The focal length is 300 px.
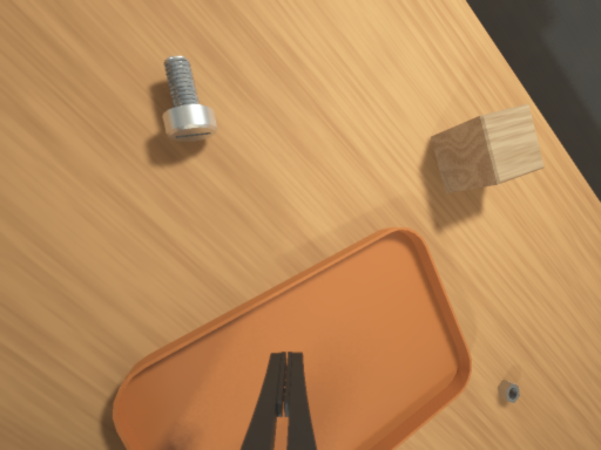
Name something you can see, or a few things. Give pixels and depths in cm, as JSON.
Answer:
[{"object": "cube", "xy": [487, 150], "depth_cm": 21.9}, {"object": "bolt", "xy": [190, 115], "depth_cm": 17.3}, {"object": "tray", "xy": [349, 342], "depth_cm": 23.0}, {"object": "nut", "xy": [508, 390], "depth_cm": 27.3}]

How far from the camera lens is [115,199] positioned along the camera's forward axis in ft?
0.61

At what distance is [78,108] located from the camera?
0.596 feet

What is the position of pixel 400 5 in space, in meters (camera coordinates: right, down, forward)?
(0.086, -0.189, 0.259)

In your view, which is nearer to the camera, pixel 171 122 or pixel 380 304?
pixel 171 122

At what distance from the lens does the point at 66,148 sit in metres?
0.18

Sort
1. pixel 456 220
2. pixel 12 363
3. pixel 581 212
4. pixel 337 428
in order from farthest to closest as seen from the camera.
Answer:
pixel 581 212 > pixel 456 220 > pixel 337 428 > pixel 12 363

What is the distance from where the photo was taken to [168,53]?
19.9cm

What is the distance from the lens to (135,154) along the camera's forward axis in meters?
0.19

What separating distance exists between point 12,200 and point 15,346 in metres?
0.08

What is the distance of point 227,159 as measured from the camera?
20.9 cm

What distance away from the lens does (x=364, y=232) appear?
241 mm

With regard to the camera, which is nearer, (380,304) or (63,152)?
(63,152)

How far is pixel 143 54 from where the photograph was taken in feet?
0.64

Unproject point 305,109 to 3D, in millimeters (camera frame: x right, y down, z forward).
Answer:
(4, -88, 228)

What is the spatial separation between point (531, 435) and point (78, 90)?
0.47 meters

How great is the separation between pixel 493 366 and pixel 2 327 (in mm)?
370

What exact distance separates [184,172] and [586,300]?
420 millimetres
